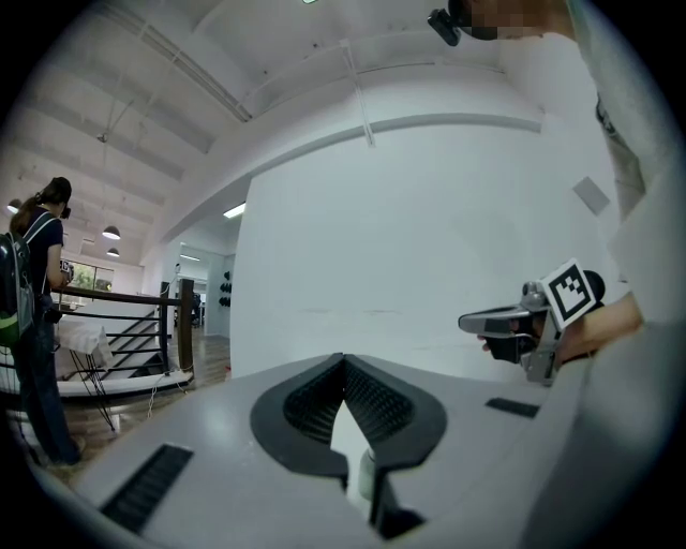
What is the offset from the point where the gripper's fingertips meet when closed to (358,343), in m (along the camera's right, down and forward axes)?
(0.065, 0.258, 0.579)

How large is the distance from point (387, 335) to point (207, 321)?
5.46 m

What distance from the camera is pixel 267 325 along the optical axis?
0.88 meters

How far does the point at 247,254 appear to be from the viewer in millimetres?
1048

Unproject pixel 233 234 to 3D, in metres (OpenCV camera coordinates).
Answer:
(-3.229, -1.183, 4.200)

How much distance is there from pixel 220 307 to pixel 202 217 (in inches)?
140.75

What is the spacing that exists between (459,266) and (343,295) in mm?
527

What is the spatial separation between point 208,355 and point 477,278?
4.19m

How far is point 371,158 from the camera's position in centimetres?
82.8

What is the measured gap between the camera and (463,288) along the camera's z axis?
575 mm

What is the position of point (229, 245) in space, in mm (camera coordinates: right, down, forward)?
(-3394, -883, 4290)

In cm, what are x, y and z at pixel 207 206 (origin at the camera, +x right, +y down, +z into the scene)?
(-168.4, -84.9, 159.2)

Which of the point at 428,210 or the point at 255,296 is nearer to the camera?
the point at 428,210

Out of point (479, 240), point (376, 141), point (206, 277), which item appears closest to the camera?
point (479, 240)

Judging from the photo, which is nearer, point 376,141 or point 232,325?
point 376,141

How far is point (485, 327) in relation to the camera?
0.540 feet

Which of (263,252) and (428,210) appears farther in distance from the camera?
(263,252)

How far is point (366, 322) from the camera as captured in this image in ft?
2.28

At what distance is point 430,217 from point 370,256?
0.34 meters

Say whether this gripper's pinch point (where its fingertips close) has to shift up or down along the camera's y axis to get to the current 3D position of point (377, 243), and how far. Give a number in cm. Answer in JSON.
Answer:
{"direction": "up", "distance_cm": 19.4}

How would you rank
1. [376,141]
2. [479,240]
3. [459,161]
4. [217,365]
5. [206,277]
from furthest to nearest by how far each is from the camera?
[206,277], [217,365], [376,141], [459,161], [479,240]

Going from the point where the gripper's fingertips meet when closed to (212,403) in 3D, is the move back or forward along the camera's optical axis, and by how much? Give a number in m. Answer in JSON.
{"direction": "back", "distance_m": 0.065}

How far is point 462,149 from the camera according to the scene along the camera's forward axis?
0.64 metres

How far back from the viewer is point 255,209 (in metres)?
1.10

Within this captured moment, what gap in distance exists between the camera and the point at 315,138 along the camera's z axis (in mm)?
942

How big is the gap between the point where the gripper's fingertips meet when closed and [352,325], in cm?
63.1

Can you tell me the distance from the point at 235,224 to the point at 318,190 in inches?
168.36
